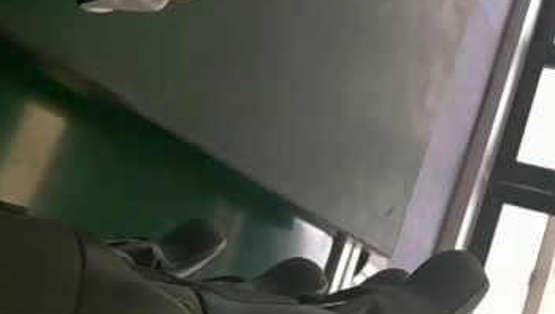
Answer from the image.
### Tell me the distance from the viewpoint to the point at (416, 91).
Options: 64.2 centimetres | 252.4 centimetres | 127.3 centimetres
64.2 centimetres

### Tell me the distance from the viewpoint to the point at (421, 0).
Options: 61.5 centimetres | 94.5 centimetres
61.5 centimetres

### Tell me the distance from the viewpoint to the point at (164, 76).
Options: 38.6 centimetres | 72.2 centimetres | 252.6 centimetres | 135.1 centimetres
38.6 centimetres

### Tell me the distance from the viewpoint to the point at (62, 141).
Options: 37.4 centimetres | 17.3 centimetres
37.4 centimetres

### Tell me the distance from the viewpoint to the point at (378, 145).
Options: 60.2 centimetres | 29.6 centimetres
60.2 centimetres

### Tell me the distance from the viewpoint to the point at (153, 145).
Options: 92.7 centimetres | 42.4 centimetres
42.4 centimetres

